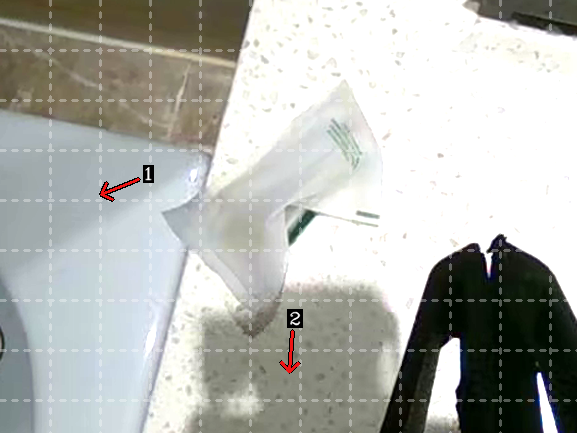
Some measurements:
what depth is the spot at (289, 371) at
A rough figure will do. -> Somewhere near 13 inches.
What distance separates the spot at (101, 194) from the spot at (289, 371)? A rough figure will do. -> I'd say 13 inches.
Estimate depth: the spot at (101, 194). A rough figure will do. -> About 24 inches from the camera.
